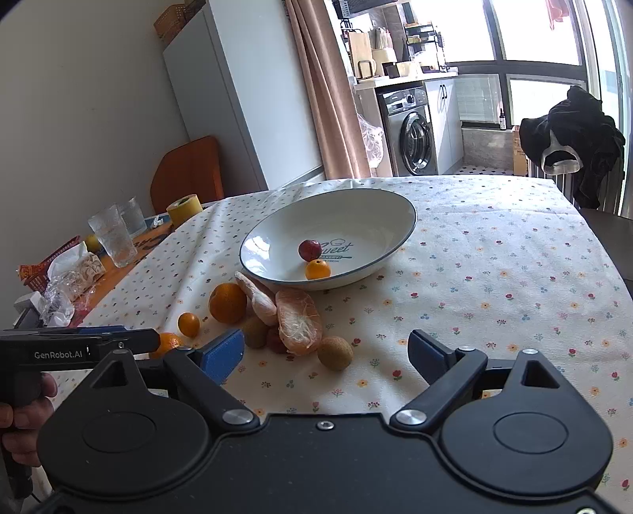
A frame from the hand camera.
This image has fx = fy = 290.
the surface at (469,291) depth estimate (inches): 9.7
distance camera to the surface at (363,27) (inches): 81.3
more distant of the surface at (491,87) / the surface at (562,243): surface at (491,87)
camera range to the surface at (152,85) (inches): 42.9
